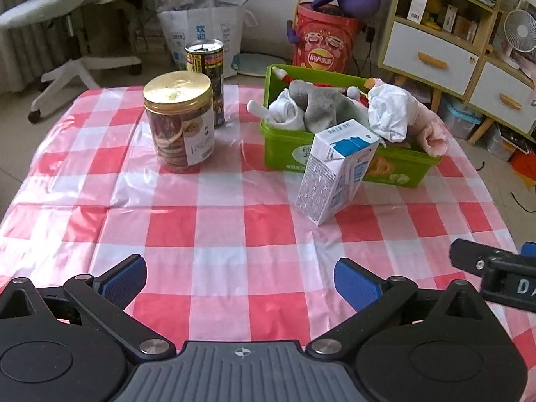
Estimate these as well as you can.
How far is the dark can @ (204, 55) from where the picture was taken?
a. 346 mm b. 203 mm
a. 346 mm
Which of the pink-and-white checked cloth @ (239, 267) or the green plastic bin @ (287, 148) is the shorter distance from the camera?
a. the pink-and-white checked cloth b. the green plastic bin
a. the pink-and-white checked cloth
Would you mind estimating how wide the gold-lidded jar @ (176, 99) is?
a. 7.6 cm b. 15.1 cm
a. 7.6 cm
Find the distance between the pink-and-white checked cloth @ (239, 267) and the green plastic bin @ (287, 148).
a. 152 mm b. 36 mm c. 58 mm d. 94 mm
a. 152 mm
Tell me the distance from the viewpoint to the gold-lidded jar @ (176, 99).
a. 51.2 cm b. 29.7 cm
b. 29.7 cm
